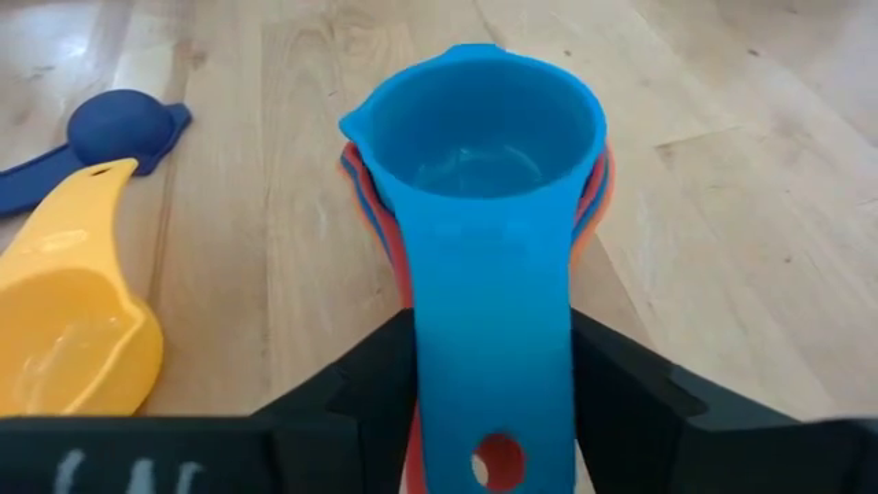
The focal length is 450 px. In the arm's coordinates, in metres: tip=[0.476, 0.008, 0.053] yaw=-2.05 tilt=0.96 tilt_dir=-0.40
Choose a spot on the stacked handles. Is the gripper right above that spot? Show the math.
Stacked handles: pixel (489, 398)
Going straight down, the gripper lands at: (483, 325)
Gap right in the picture ~ 0.000 m
Gap up in the picture ~ -0.022 m
Picture right, in the arm's axes = (cos(yaw), sin(yaw)) = (cos(-2.05), sin(-2.05)) = (-0.461, -0.887)
Picture up, in the arm's axes = (-sin(yaw), cos(yaw)) = (0.887, -0.461)
Move = gap right * picture right + gap up * picture up = 0.000 * (-0.461, -0.887) + (-0.022) * (0.887, -0.461) = (-0.020, 0.010) m
Target = tip + move = (0.476, 0.008) + (-0.020, 0.010) = (0.456, 0.018) m
Distance to move = sqrt((-0.020)**2 + 0.010**2) = 0.022 m
Lined up (within 0.02 m)? 0.022 >= 0.02, so no
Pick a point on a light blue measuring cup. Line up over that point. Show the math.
Light blue measuring cup: pixel (472, 151)
Going straight down, the gripper lands at: (483, 325)
Gap right in the picture ~ -0.001 m
Gap up in the picture ~ 0.058 m
Picture right, in the arm's axes = (cos(yaw), sin(yaw)) = (cos(-2.05), sin(-2.05)) = (-0.461, -0.887)
Picture up, in the arm's axes = (-sin(yaw), cos(yaw)) = (0.887, -0.461)
Move = gap right * picture right + gap up * picture up = -0.001 * (-0.461, -0.887) + 0.058 * (0.887, -0.461) = (0.052, -0.026) m
Target = tip + move = (0.476, 0.008) + (0.052, -0.026) = (0.528, -0.018) m
Distance to move = sqrt(0.052**2 + (-0.026)**2) = 0.058 m
Lined up to begin with (within 0.02 m)? 0.058 >= 0.02, so no
